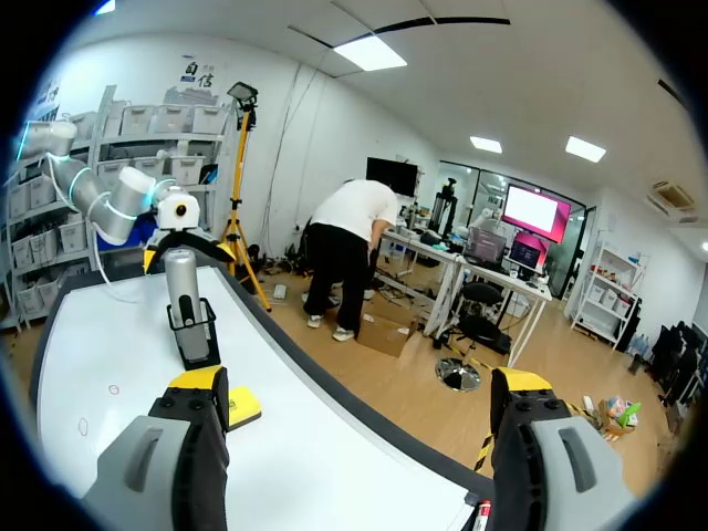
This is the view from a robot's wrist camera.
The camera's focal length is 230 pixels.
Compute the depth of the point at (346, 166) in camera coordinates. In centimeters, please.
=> 324.8
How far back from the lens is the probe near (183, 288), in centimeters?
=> 26.4
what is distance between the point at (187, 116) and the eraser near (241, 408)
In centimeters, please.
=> 212.0
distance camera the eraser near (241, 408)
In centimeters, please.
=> 24.4
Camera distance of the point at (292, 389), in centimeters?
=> 32.9
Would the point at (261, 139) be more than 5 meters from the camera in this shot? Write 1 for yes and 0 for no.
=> 0
